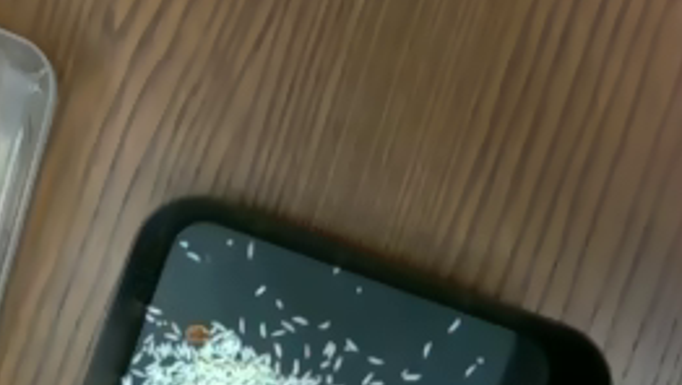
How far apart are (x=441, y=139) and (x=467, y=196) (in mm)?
26

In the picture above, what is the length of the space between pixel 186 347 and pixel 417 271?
0.340 ft

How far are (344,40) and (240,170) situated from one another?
69 millimetres

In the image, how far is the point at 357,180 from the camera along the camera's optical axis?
368 millimetres

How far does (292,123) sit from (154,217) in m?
0.071

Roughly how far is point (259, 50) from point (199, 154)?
51mm

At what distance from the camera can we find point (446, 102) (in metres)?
0.372

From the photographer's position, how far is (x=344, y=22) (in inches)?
14.56

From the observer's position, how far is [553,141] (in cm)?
37.5

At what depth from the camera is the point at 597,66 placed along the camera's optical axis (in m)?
0.378

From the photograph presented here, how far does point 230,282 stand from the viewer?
36.0 centimetres

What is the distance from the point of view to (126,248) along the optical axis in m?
0.359

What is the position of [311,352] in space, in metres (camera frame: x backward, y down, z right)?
(-0.362, 0.068, -0.013)

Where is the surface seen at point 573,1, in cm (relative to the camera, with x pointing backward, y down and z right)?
(-37.8, -7.7, 9.1)

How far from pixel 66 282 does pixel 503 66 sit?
0.206 m

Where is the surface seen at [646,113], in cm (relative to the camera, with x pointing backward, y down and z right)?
(-37.9, -3.1, 12.1)

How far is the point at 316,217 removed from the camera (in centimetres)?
36.6

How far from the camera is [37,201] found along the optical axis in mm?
357
